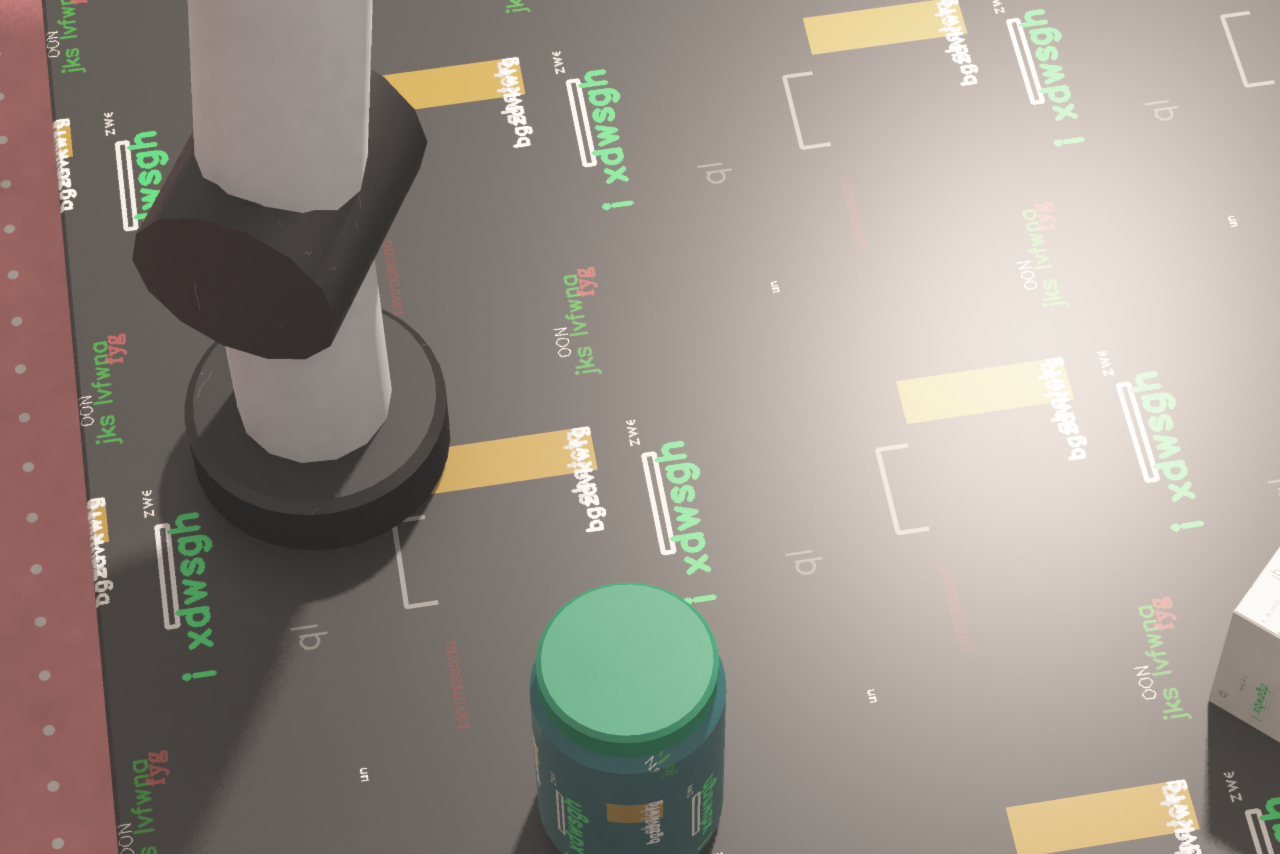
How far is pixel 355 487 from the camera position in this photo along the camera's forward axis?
4.260ft

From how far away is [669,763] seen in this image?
3.818ft

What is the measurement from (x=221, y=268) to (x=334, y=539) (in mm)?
171

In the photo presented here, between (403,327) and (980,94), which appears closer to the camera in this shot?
(403,327)

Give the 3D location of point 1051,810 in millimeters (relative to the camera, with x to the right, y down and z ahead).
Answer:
(158, 147, 1256)

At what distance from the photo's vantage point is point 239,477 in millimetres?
1301

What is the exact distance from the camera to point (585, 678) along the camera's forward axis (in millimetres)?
1161

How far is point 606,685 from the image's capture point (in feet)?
3.803

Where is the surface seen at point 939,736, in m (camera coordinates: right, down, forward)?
(0.117, 0.121, 1.274)

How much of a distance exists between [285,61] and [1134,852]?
1.465 ft

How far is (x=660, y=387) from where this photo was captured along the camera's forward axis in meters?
1.365

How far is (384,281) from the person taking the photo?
1.397 m

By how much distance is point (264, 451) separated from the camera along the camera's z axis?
4.292 feet

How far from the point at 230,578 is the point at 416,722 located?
10.2 centimetres

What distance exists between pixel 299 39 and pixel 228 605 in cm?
30.8

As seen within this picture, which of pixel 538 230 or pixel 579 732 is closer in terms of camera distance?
pixel 579 732

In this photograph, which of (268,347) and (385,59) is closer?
(268,347)
